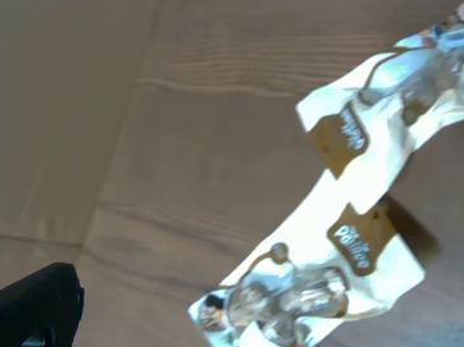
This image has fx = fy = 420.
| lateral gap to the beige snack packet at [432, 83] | Right 0.147 metres. |
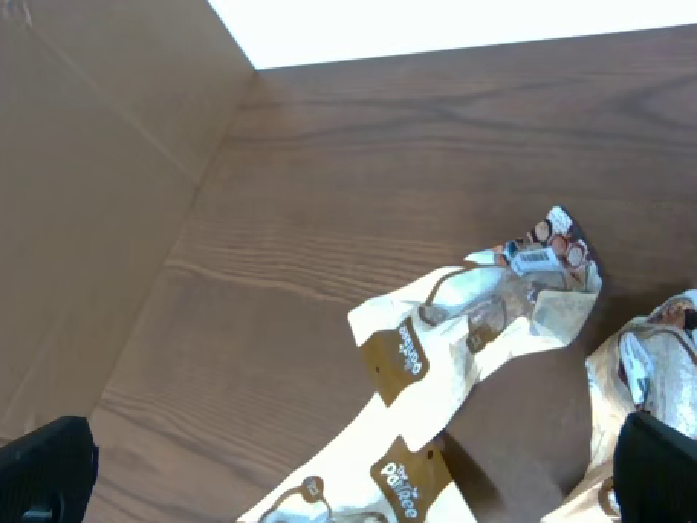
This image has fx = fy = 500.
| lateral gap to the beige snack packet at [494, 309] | Right 0.138 metres. |
